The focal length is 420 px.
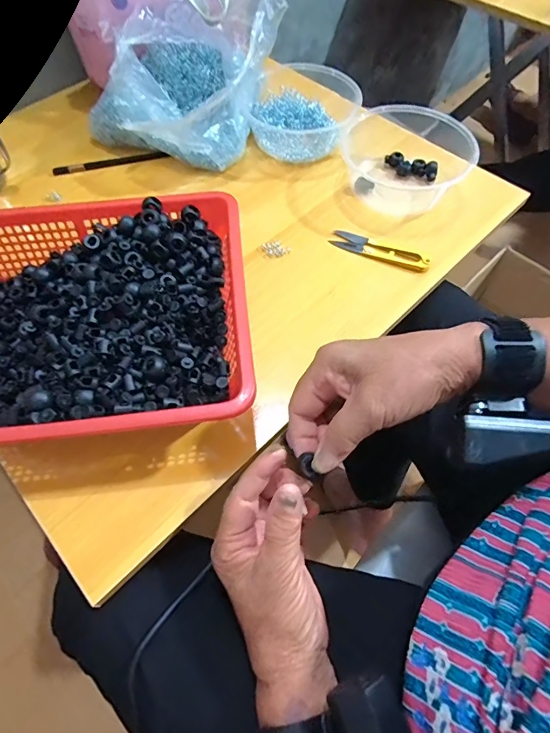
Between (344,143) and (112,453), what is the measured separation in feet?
1.331

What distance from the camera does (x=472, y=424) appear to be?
10.00 inches

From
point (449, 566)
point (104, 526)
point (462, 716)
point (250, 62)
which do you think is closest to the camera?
point (462, 716)

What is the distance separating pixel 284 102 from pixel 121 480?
496 millimetres

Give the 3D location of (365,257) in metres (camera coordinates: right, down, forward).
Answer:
(0.097, -0.117, 0.441)

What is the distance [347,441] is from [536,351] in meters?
0.123

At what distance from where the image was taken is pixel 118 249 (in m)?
0.354

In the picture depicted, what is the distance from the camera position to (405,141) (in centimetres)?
52.8

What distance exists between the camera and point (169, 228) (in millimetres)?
362

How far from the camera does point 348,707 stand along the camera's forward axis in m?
0.221

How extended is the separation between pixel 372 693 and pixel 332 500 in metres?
0.463

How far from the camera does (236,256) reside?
0.342m

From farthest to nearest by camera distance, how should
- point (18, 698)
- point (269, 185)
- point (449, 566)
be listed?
1. point (18, 698)
2. point (269, 185)
3. point (449, 566)

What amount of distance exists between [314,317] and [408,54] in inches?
41.62

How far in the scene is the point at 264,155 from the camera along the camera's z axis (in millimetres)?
520

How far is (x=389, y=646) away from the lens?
0.307 m

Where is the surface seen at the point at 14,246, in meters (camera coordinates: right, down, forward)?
(-0.252, -0.117, 0.395)

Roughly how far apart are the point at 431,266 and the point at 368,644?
34.1 cm

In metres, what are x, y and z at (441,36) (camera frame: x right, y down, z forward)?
(0.468, -0.928, 1.153)

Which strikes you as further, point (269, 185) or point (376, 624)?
point (269, 185)

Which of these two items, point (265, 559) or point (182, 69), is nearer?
point (265, 559)

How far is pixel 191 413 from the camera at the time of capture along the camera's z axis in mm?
280

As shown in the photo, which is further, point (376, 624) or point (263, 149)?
point (263, 149)
